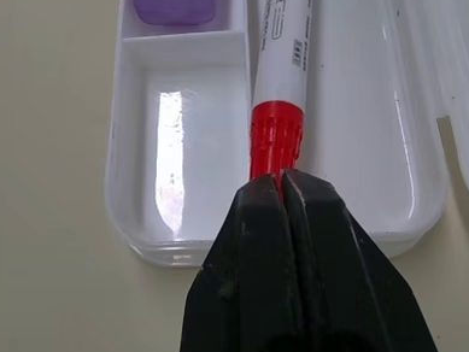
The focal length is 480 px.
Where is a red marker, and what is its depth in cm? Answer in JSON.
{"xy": [281, 75], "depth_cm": 12.6}
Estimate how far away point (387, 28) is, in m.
0.151
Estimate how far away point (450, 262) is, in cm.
12.5
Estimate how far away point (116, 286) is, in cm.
12.9
